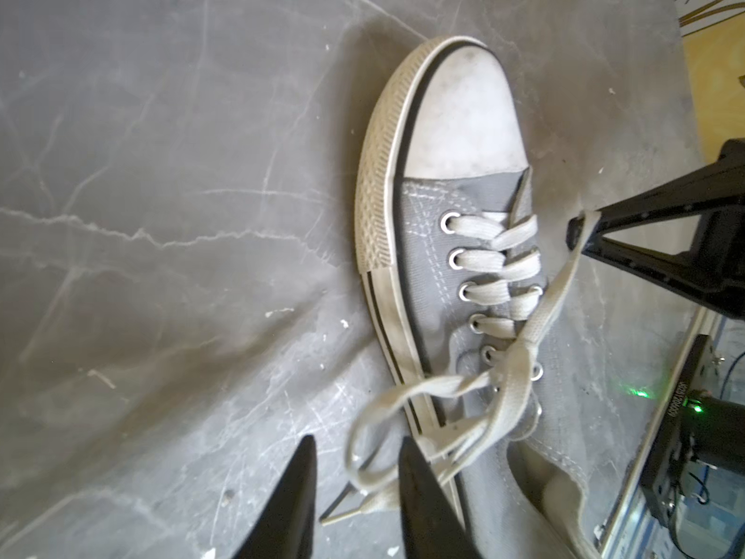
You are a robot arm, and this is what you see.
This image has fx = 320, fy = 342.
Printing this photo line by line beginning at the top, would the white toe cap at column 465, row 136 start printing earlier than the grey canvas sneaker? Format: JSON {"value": "yes"}
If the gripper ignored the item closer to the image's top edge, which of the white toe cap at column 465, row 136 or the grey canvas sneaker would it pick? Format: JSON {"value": "the grey canvas sneaker"}
